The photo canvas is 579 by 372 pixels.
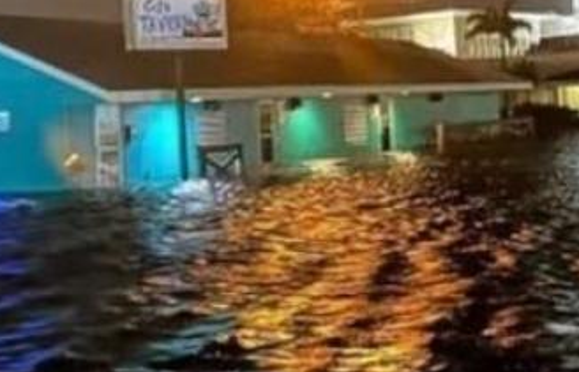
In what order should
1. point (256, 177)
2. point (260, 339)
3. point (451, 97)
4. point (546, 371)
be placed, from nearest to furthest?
point (546, 371)
point (260, 339)
point (256, 177)
point (451, 97)

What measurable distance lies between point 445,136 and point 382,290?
43.4 m

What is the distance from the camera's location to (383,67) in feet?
197

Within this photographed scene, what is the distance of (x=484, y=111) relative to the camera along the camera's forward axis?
6552 centimetres

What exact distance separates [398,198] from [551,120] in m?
41.8

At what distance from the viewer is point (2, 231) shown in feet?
90.5

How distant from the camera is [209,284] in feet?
58.7

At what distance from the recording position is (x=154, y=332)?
14135 millimetres

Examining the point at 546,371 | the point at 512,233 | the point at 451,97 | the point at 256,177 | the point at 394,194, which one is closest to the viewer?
the point at 546,371

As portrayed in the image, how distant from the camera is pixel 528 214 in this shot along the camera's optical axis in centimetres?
2627

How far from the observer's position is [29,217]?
3118cm

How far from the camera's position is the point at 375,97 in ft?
187

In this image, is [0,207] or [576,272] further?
[0,207]

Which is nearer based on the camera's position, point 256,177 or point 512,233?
point 512,233

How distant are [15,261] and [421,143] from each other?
1570 inches

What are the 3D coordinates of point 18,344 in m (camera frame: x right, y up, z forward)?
(-2.23, -1.31, 13.61)

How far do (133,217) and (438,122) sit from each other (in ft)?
110

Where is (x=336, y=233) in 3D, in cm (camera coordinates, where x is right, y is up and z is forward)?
(68, -69, 2408)

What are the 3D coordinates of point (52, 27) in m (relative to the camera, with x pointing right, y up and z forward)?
(-7.45, 4.99, 51.71)

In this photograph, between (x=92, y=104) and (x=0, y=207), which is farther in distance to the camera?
(x=92, y=104)

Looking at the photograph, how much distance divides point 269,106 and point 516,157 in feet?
27.7

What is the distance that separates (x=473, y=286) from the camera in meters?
16.6

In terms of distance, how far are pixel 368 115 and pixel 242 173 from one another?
13.2m
